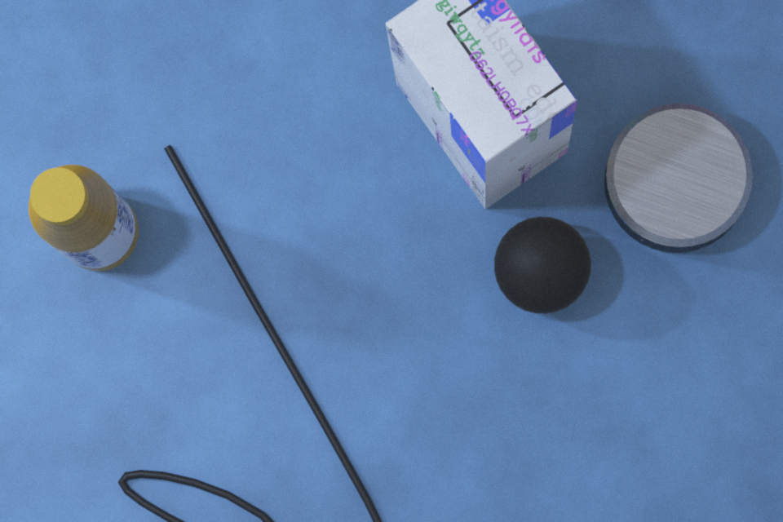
Q: How far is the can at <678, 178> away from the ball at <542, 265>?
A: 0.21 meters
B: 0.10 meters
A: B: 0.10 meters
Q: What's the actual width across the can?
A: 0.14 meters
B: 0.08 meters
A: B: 0.08 meters
Q: How wide is the ball from the gripper's point of view?
A: 0.03 meters
B: 0.01 meters
C: 0.02 meters
D: 0.06 meters
A: D: 0.06 meters
